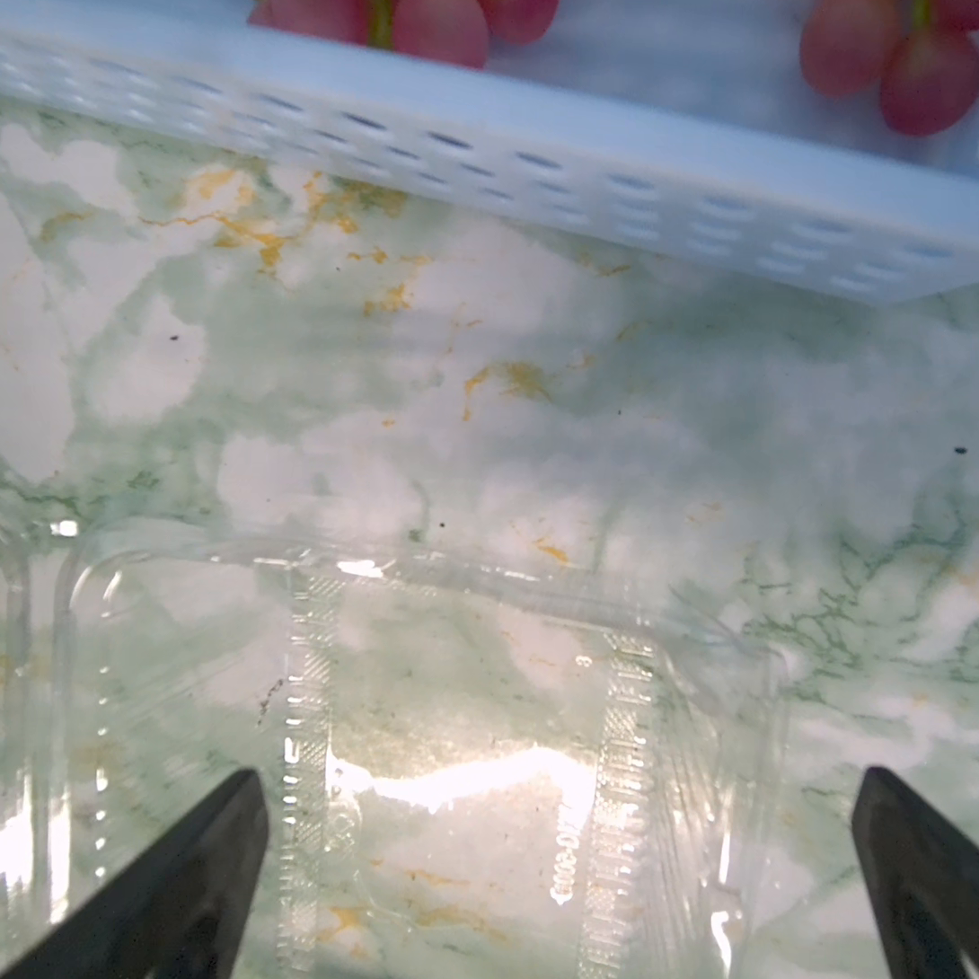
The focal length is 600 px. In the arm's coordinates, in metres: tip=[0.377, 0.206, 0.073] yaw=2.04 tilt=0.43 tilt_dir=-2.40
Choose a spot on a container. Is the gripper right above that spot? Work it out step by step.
Container: at (513, 746)
Spot straight below the gripper: (576, 657)
Error right in the image ≈ -0.017 m
Error up in the image ≈ -0.024 m
Image right, in the arm's axes = (cos(yaw), sin(yaw)) = (cos(2.04), sin(2.04)) = (-0.452, 0.892)
Image up, in the arm's axes = (-sin(yaw), cos(yaw)) = (-0.892, -0.452)
Move = error right · image right + error up · image up = -0.017 · (-0.452, 0.892) + (-0.024) · (-0.892, -0.452) = (0.029, -0.004) m
Goal = tip + move = (0.377, 0.206) + (0.029, -0.004) = (0.406, 0.202) m
Distance to move = √(0.029² + (-0.004)²) = 0.029 m
Lined up (within 0.02 m)? 0.029 ≥ 0.02, so no
